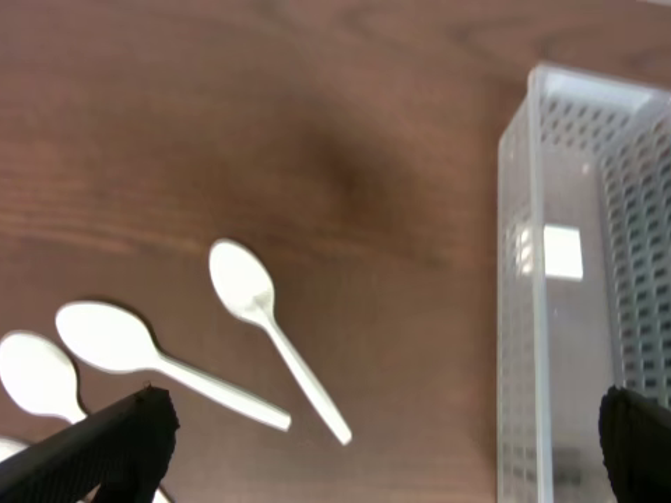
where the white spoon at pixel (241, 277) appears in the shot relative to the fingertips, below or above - Above.
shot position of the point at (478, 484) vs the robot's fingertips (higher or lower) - Lower.
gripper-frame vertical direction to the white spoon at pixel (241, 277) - Down.
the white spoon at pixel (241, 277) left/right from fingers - Left 105 millimetres.
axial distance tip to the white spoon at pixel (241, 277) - 225 millimetres.
